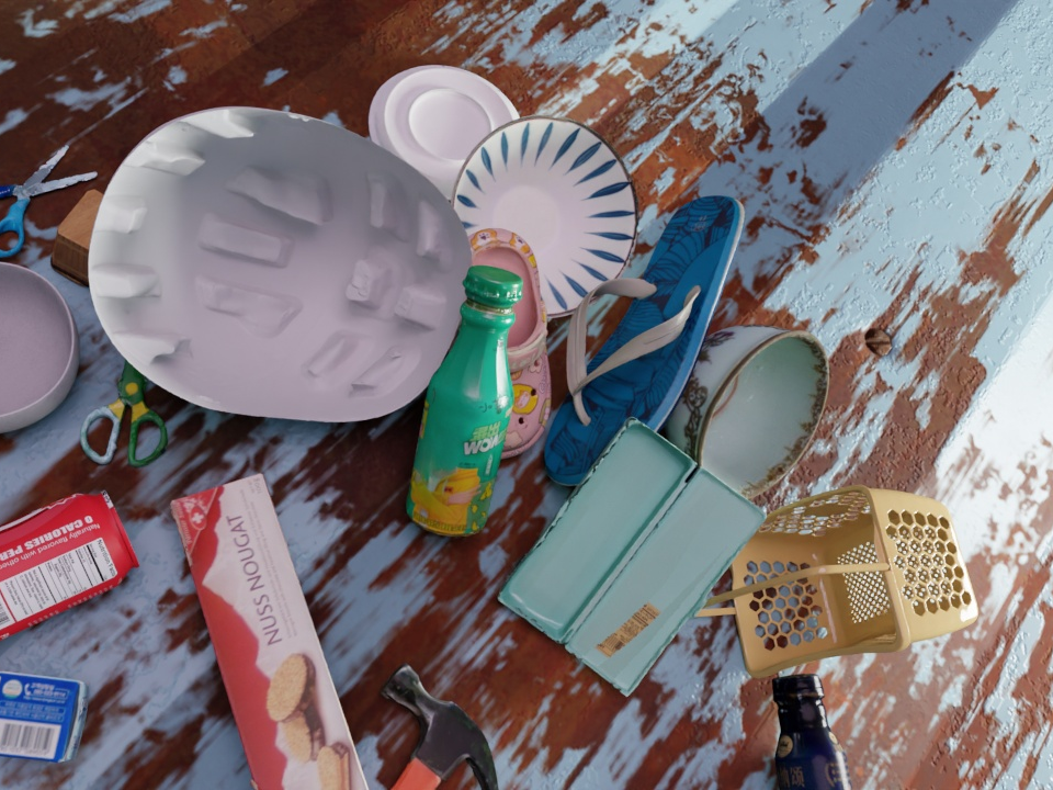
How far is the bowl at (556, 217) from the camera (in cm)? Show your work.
Opposite edges: (483, 138), (620, 274)
Actual size ≈ 17.6 cm
Apparent size = √((620 - 483)² + (274 - 138)²) = 193 px
Focal length ≈ 1010 px
Distance = focal length · actual size / apparent size = 1010 · 17.6 / 193 = 92.1 cm
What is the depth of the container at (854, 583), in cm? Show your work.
Opposite edges: (696, 614), (959, 549)
Actual size ≈ 21.6 cm
Apparent size = √((959 - 696)² + (614 - 549)²) = 271 px
Distance = focal length · actual size / apparent size = 1010 · 21.6 / 271 = 80.5 cm
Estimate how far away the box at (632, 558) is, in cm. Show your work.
Opposite edges: (705, 469), (570, 653)
Actual size ≈ 18.2 cm
Apparent size = √((705 - 570)² + (653 - 469)²) = 228 px
Distance = focal length · actual size / apparent size = 1010 · 18.2 / 228 = 80.6 cm
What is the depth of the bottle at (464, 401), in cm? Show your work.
Opposite edges: (496, 267), (441, 534)
Actual size ≈ 21.2 cm
Apparent size = √((496 - 441)² + (534 - 267)²) = 273 px
Distance = focal length · actual size / apparent size = 1010 · 21.2 / 273 = 78.4 cm
